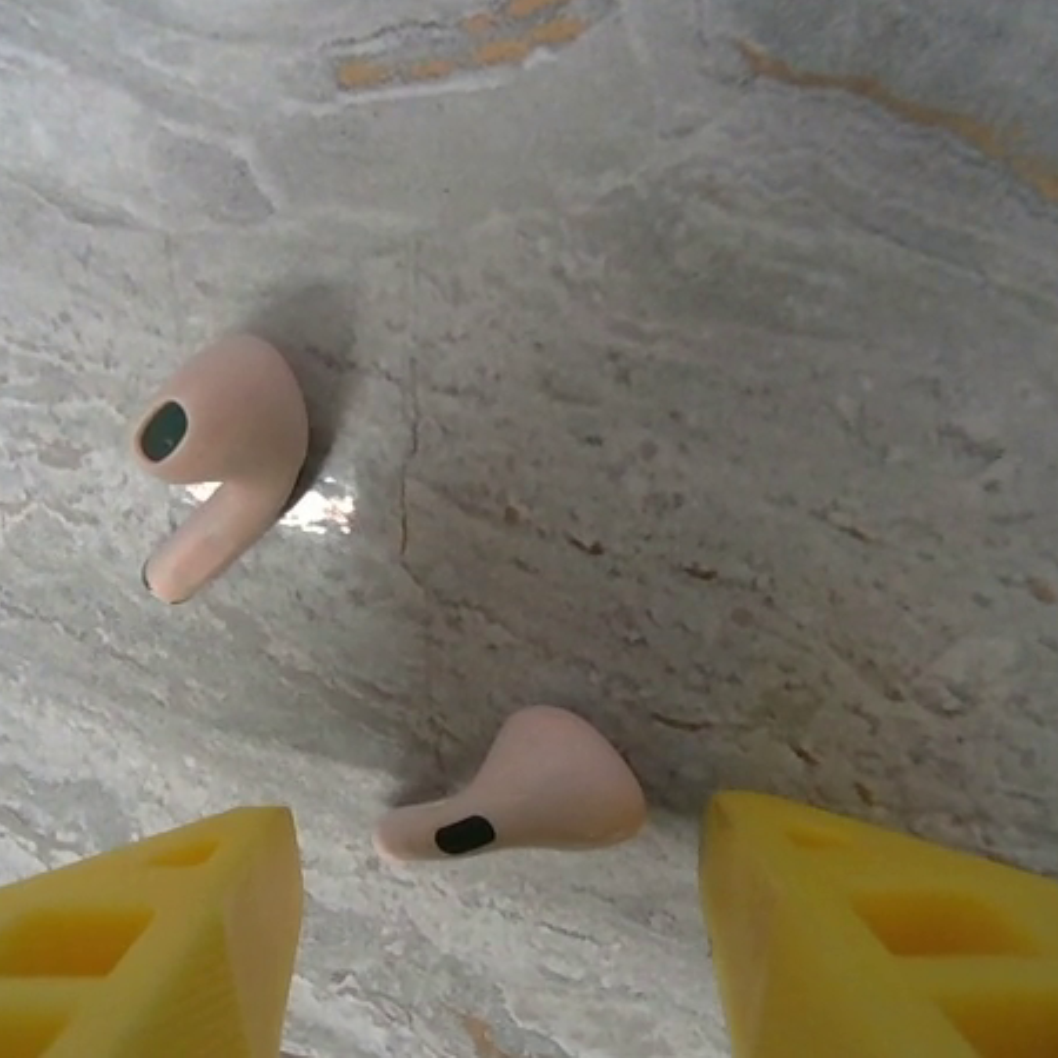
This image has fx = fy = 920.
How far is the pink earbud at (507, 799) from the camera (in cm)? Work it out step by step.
Actual size ≈ 1.2 cm
Edges: (503, 725), (511, 847)
Size in pixels = sqrt((511 - 503)^2 + (847 - 725)^2) = 122 px
Depth = focal length * actual size / size in pixels = 920 * 1.2 / 122 = 9.0 cm
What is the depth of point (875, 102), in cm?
6.9
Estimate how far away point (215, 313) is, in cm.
9.0
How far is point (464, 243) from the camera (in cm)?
8.1
